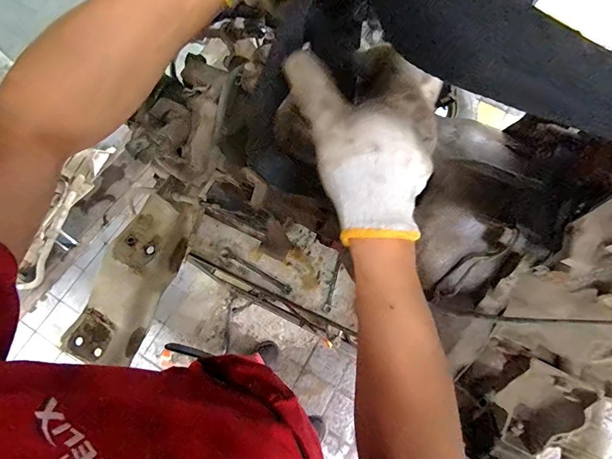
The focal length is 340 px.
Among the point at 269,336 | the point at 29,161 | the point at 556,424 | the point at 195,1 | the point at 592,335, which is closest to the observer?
the point at 29,161

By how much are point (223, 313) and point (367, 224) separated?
4.571ft

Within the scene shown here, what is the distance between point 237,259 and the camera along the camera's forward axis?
731 millimetres

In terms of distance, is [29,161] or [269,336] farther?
[269,336]

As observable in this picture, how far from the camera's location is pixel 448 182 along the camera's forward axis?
0.349 m

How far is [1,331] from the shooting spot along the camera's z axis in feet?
0.775

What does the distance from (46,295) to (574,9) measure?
103.24 inches

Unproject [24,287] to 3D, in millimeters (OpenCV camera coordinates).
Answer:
(-1239, 254, 1463)

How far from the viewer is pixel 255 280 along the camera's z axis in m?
0.703

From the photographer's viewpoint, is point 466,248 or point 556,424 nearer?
point 466,248

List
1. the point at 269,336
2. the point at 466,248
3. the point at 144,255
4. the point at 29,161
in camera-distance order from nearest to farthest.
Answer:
the point at 29,161 → the point at 466,248 → the point at 144,255 → the point at 269,336

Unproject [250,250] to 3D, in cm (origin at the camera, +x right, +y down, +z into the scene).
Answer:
(-11.9, 4.4, 73.2)

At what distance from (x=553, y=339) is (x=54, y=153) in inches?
22.04

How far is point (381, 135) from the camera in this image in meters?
0.237

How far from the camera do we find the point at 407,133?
0.790 feet

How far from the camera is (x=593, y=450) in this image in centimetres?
50.3

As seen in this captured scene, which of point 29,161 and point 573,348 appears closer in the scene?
point 29,161

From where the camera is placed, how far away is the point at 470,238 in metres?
0.346

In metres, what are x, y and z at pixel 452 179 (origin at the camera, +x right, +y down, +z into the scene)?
(0.144, -0.050, 0.347)

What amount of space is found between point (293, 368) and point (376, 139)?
1382 mm

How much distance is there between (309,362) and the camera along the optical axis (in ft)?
4.754

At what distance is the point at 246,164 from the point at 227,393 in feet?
1.001

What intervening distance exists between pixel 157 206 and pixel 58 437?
463mm
